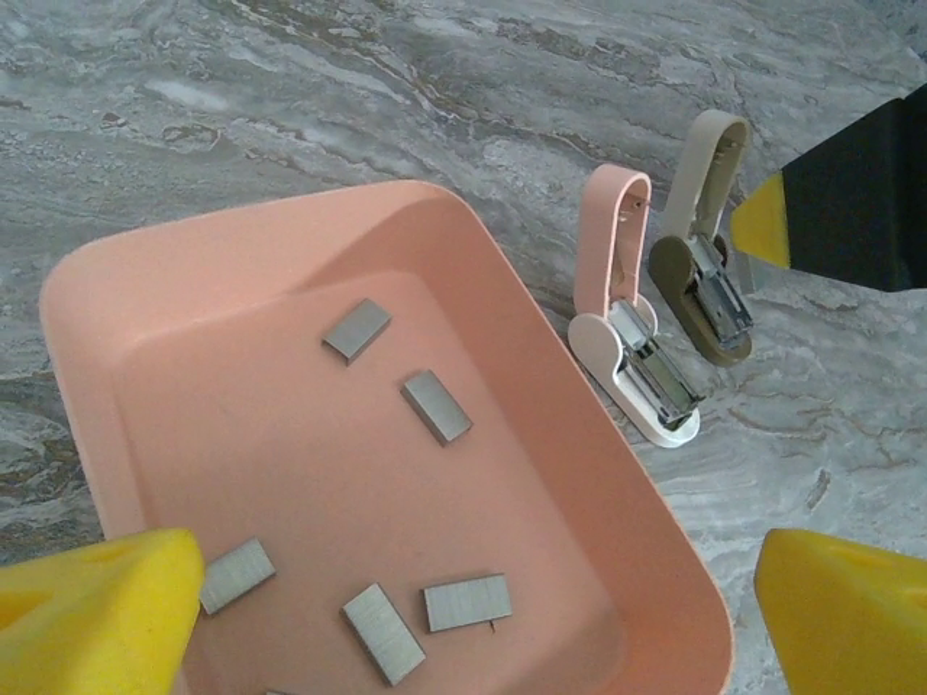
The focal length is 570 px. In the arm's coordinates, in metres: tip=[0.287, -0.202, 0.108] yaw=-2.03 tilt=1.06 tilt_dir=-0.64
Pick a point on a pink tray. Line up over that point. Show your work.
Pink tray: pixel (226, 427)
Going straight down, the gripper lands at: (387, 627)
Error right in the picture ≈ -0.056 m
Error up in the picture ≈ 0.056 m
Picture right, in the arm's axes = (cos(yaw), sin(yaw)) = (cos(-2.03), sin(-2.03)) = (-0.443, -0.896)
Picture up, in the arm's axes = (-sin(yaw), cos(yaw)) = (0.896, -0.443)
Move = error right × picture right + error up × picture up = -0.056 × (-0.443, -0.896) + 0.056 × (0.896, -0.443) = (0.075, 0.025) m
Goal = tip + move = (0.287, -0.202) + (0.075, 0.025) = (0.362, -0.177) m
Distance to move = √(0.075² + 0.025²) = 0.079 m
Already lined up (within 0.02 m)? 0.079 ≥ 0.02, so no
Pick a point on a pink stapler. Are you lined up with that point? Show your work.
Pink stapler: pixel (613, 329)
Going straight down, the gripper lands at: (387, 627)
Error right in the picture ≈ 0.074 m
Error up in the picture ≈ 0.105 m
Picture right, in the arm's axes = (cos(yaw), sin(yaw)) = (cos(-2.03), sin(-2.03)) = (-0.443, -0.896)
Picture up, in the arm's axes = (-sin(yaw), cos(yaw)) = (0.896, -0.443)
Move = error right × picture right + error up × picture up = 0.074 × (-0.443, -0.896) + 0.105 × (0.896, -0.443) = (0.061, -0.113) m
Goal = tip + move = (0.287, -0.202) + (0.061, -0.113) = (0.348, -0.315) m
Distance to move = √(0.061² + (-0.113)²) = 0.128 m
Lined up (within 0.02 m)? 0.128 ≥ 0.02, so no
